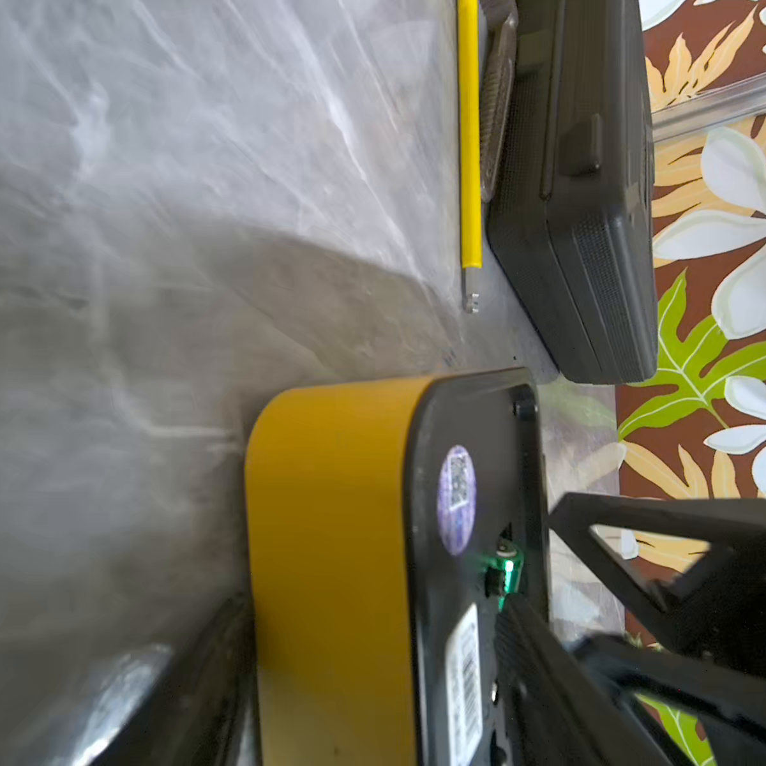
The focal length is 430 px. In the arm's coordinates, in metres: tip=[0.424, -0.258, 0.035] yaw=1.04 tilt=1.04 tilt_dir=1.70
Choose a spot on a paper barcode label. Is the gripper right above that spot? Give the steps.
Paper barcode label: pixel (462, 652)
Spot straight below the gripper: (372, 622)
Offset right in the image ≈ 0.007 m
Offset up in the image ≈ -0.004 m
Image right, in the arm's axes = (cos(yaw), sin(yaw)) = (cos(1.04), sin(1.04)) = (0.506, 0.862)
Image up, in the arm's axes = (-sin(yaw), cos(yaw)) = (-0.862, 0.506)
Move = offset right × image right + offset up × image up = 0.007 × (0.506, 0.862) + (-0.004) × (-0.862, 0.506) = (0.007, 0.004) m
New position = tip + move = (0.424, -0.258) + (0.007, 0.004) = (0.431, -0.254) m
Distance to move = √(0.007² + 0.004²) = 0.008 m
Lined up (within 0.02 m)? 0.008 < 0.02, so yes
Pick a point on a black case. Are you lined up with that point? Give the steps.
Black case: pixel (569, 221)
Spot straight below the gripper: (372, 622)
Offset right in the image ≈ 0.130 m
Offset up in the image ≈ 0.127 m
Image right, in the arm's axes = (cos(yaw), sin(yaw)) = (cos(1.04), sin(1.04)) = (0.506, 0.862)
Image up, in the arm's axes = (-sin(yaw), cos(yaw)) = (-0.862, 0.506)
Move = offset right × image right + offset up × image up = 0.130 × (0.506, 0.862) + 0.127 × (-0.862, 0.506) = (-0.044, 0.176) m
New position = tip + move = (0.424, -0.258) + (-0.044, 0.176) = (0.380, -0.082) m
Distance to move = √((-0.044)² + 0.176²) = 0.181 m
Lined up (within 0.02 m)? 0.181 ≥ 0.02, so no
